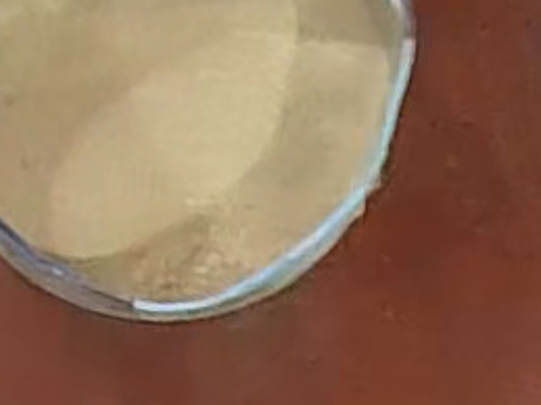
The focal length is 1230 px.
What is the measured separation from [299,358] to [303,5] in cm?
11.8

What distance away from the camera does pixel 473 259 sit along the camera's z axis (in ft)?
1.356

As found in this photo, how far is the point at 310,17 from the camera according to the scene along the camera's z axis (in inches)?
16.25

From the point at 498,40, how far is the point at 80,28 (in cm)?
14.4

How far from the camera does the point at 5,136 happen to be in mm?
402

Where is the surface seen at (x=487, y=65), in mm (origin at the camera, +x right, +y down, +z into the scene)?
(75, -47, 429)

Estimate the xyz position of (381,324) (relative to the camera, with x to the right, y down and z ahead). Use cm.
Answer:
(3.6, 4.0, 40.7)

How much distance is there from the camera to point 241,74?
409mm

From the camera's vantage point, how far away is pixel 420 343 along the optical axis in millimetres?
408

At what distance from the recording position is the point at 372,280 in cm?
40.8

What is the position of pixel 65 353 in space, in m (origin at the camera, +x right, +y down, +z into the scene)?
(-0.066, 0.049, 0.395)

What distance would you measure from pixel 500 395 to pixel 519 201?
6.5 cm

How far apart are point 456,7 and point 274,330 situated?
13.1cm

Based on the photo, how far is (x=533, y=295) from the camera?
413 mm

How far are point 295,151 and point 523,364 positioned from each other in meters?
0.103

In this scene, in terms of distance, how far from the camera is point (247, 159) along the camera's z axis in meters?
0.402

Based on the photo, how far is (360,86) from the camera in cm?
40.4

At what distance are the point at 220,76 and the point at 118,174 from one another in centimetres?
4.7
